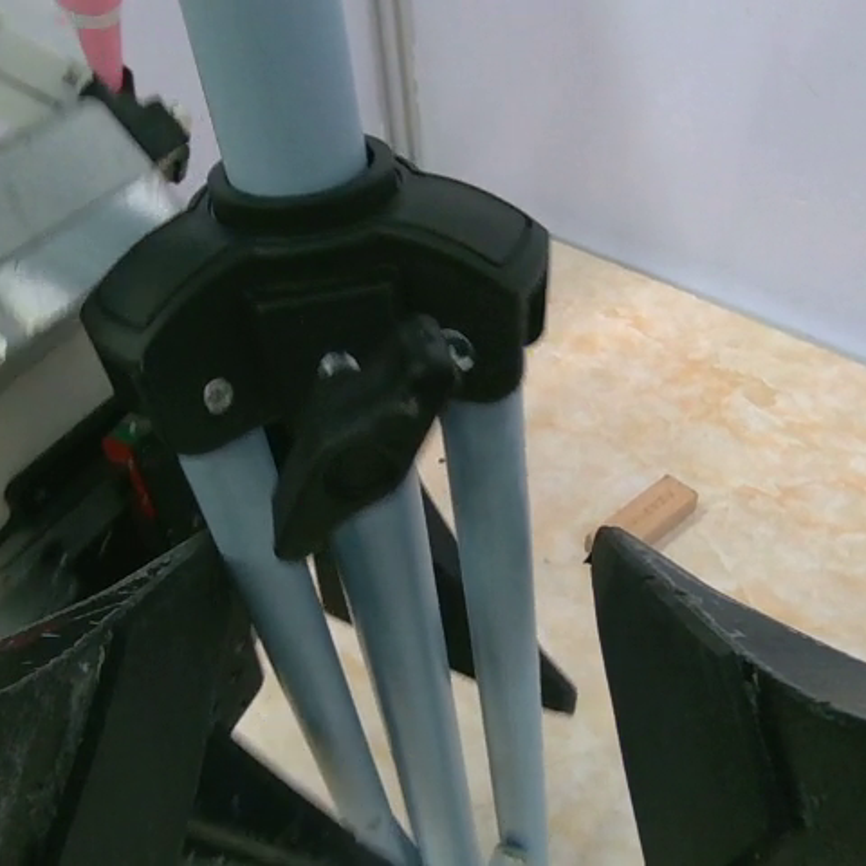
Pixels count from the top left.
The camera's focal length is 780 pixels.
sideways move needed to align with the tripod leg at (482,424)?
I'd say 0.011 m to the right.

